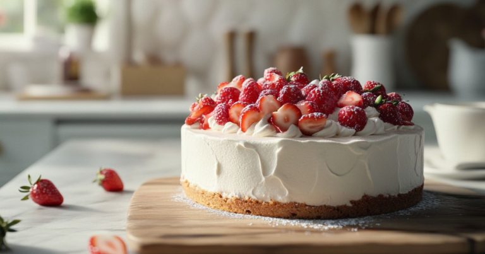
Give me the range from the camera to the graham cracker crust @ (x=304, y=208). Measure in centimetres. 83 centimetres
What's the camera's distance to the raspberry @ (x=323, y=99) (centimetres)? 86 centimetres
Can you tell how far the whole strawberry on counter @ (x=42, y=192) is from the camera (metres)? 0.87 metres
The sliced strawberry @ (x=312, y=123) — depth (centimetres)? 83 centimetres
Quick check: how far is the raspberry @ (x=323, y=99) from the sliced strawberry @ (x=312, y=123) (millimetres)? 34 millimetres
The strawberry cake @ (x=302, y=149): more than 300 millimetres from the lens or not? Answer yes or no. yes
